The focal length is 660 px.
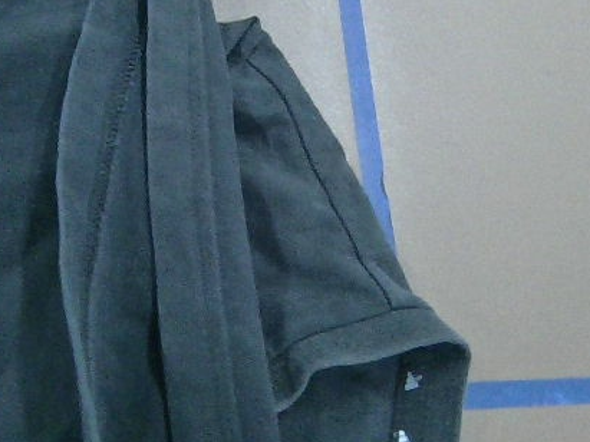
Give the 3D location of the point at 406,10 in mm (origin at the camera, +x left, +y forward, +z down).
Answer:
(-49, 302, -93)

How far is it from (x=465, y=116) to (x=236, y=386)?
154mm

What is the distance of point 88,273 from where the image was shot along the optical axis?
0.702ft

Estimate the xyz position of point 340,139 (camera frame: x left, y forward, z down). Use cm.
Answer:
(-1.8, 27.2, -3.3)

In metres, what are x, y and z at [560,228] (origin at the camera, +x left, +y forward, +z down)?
(-0.108, 0.284, 0.003)

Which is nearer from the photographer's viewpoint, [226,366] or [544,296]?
[226,366]

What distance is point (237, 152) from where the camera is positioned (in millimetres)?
242

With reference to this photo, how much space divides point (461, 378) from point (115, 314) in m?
0.122

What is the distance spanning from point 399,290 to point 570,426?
84 millimetres

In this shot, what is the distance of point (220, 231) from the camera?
0.749 ft

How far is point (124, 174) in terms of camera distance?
229 mm

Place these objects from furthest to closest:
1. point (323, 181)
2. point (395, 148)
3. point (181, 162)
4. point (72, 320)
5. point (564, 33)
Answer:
1. point (564, 33)
2. point (395, 148)
3. point (323, 181)
4. point (181, 162)
5. point (72, 320)

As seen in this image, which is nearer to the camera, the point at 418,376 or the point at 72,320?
the point at 72,320

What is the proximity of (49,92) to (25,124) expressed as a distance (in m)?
0.015

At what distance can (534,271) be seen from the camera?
0.897 feet

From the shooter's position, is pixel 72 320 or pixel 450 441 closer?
pixel 72 320

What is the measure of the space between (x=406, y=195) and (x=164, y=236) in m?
0.102

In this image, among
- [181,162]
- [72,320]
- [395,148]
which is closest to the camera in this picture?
[72,320]

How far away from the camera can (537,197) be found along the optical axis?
0.286 meters

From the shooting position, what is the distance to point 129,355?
211 millimetres

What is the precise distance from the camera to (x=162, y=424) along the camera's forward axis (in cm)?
20.8

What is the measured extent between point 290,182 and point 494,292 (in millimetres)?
90

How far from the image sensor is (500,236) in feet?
0.903
